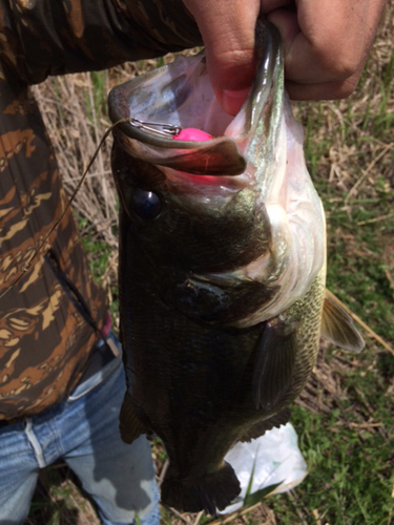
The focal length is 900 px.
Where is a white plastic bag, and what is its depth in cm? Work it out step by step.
Pixel: (268, 463)
Edge pixels: (221, 512), (297, 444)
Span in the image = √((297 − 221)² + (512 − 444)²) = 102 px
True span ≈ 20.0 cm
Depth = focal length × true span / span in the image = 900 × 20.0 / 102 = 176.5 cm
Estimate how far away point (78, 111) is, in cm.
196.3
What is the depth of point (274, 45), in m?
0.794
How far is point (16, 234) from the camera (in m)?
1.106
